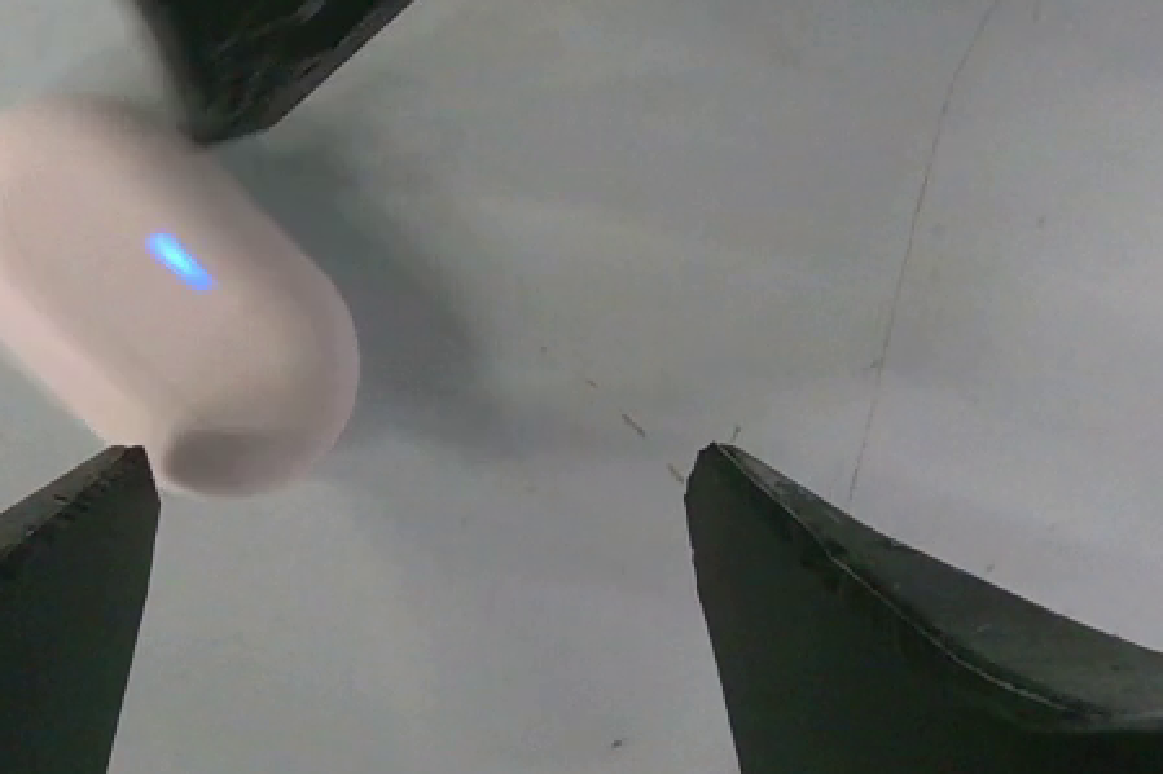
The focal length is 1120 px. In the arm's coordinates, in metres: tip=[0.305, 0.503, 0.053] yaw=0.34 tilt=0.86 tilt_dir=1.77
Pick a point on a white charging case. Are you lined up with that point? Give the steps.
White charging case: at (128, 278)
Going straight down, the gripper lands at: (390, 442)
Error right in the image ≈ -0.039 m
Error up in the image ≈ 0.025 m
Image right, in the arm's axes = (cos(yaw), sin(yaw)) = (cos(0.34), sin(0.34)) = (0.943, 0.333)
Image up, in the arm's axes = (-sin(yaw), cos(yaw)) = (-0.333, 0.943)
Move = error right · image right + error up · image up = -0.039 · (0.943, 0.333) + 0.025 · (-0.333, 0.943) = (-0.045, 0.011) m
New position = tip + move = (0.305, 0.503) + (-0.045, 0.011) = (0.260, 0.514) m
Length of the move = √((-0.045)² + 0.011²) = 0.046 m
Lined up (within 0.02 m)? 0.046 ≥ 0.02, so no
